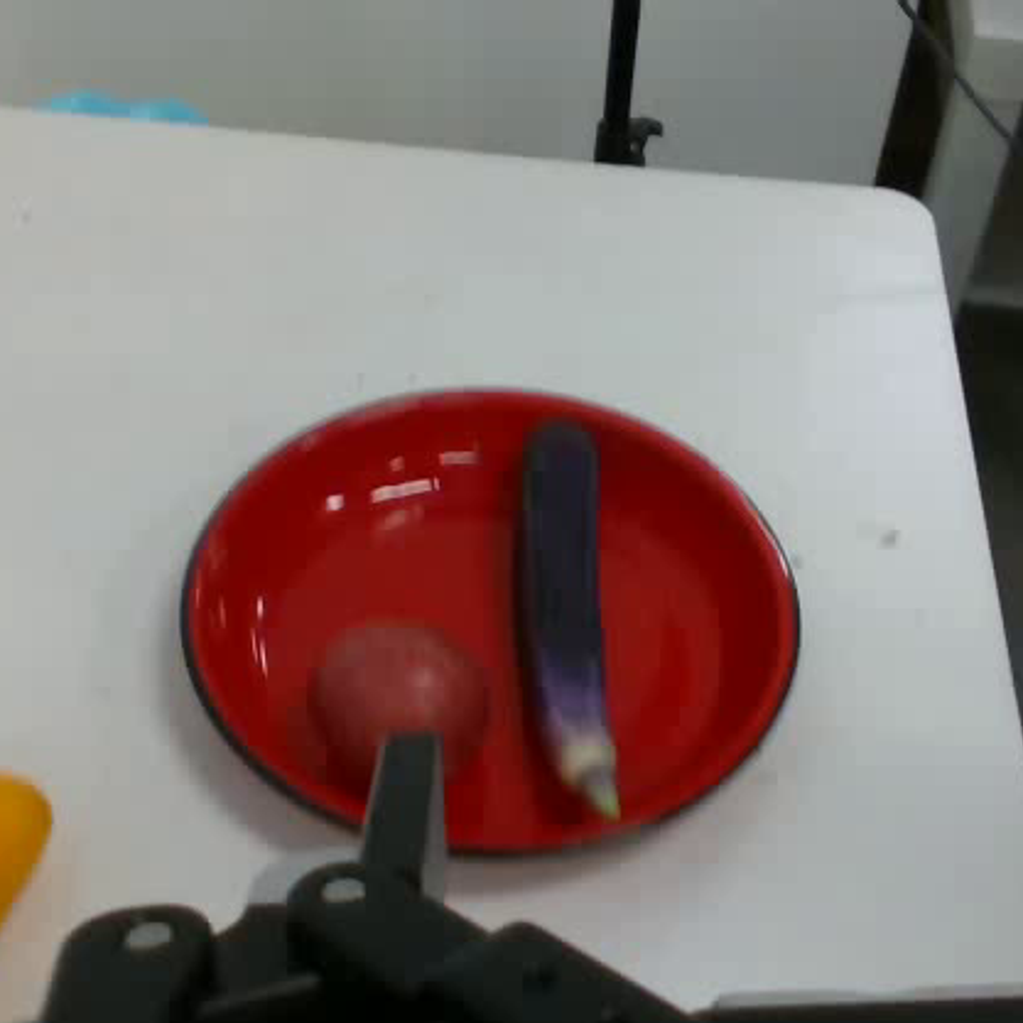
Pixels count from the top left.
(1) How far is the round vegetable from me, looking through this camera, in centimeters?
Solution: 51.5 cm
(2) Do you know how wide the eggplant is, in centimeters?
Solution: 3.4 cm
(3) need distance the red plate at (697, 592) to the eggplant at (563, 602)
(in centimeters)
Solution: 7.5 cm
(4) Work out how far the red plate is from the camera's viewpoint. (in centimeters)
Solution: 62.5 cm
(5) What is the distance between the camera and the eggplant, in centimeters?
Solution: 57.8 cm
